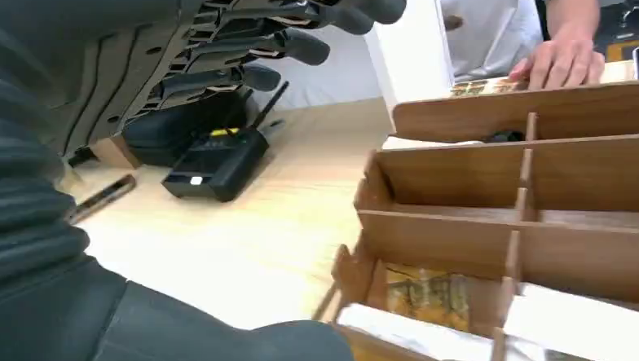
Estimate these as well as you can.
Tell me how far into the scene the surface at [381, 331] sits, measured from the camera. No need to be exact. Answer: 22 cm
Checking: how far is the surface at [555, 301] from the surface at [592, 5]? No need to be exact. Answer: 62 cm
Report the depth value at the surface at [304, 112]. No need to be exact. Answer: 76 cm
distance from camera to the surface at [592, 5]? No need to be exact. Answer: 58 cm
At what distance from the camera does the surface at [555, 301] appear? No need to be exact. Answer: 18 cm
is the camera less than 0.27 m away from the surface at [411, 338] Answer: yes
